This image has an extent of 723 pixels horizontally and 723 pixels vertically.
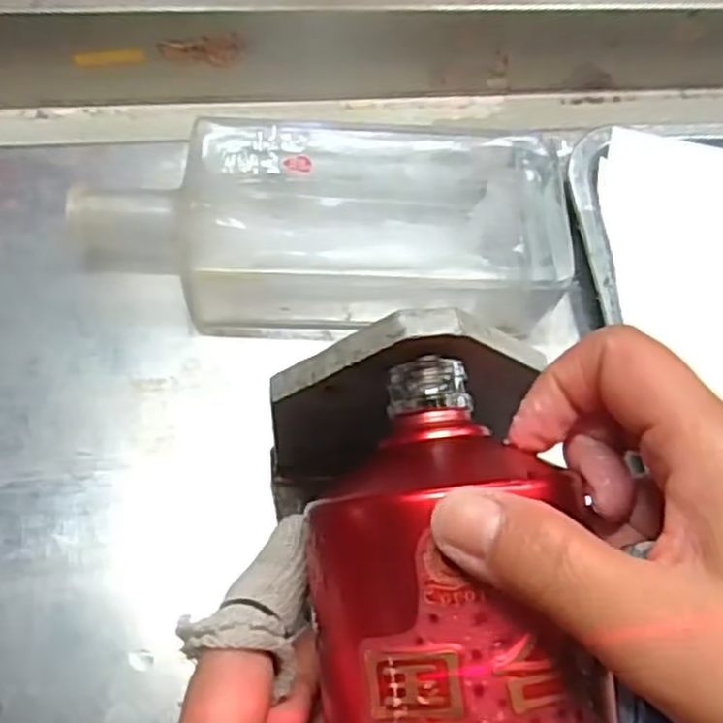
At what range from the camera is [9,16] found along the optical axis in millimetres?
393

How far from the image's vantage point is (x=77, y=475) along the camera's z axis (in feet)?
1.086

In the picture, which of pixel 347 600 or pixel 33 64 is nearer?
pixel 347 600

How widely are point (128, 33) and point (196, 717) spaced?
0.347 m

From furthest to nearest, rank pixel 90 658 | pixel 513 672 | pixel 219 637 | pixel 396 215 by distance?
1. pixel 396 215
2. pixel 90 658
3. pixel 219 637
4. pixel 513 672

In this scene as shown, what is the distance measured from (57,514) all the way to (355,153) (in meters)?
0.206

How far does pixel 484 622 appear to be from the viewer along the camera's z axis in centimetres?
18.6

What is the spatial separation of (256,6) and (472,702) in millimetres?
358

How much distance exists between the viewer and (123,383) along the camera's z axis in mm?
354

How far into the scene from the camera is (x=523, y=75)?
46.4 centimetres

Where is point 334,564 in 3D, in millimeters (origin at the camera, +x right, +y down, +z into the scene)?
(-7, 56, 211)

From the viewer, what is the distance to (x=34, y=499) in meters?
0.325

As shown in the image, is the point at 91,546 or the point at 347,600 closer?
the point at 347,600

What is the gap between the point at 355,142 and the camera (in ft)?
1.175

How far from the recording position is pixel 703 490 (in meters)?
0.180

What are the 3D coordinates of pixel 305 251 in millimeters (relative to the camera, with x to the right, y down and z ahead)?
(-24, -48, 334)

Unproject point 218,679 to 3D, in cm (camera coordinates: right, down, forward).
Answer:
(-3.8, 8.4, 20.2)

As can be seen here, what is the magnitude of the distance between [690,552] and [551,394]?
5.8cm

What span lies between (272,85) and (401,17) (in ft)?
0.275

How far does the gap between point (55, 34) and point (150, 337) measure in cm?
17.6

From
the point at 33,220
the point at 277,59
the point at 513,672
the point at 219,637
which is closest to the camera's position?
the point at 513,672

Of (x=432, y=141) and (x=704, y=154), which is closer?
(x=432, y=141)

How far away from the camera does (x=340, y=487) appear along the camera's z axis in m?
0.239
